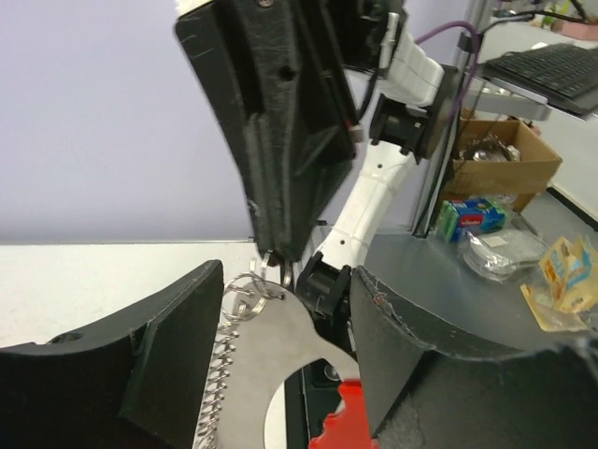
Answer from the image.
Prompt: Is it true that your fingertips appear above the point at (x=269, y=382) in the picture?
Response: Yes.

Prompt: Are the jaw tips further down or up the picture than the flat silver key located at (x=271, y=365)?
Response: In the picture, the jaw tips appear further up.

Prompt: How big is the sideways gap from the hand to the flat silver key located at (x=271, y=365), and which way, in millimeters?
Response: 8 millimetres to the left, more or less.

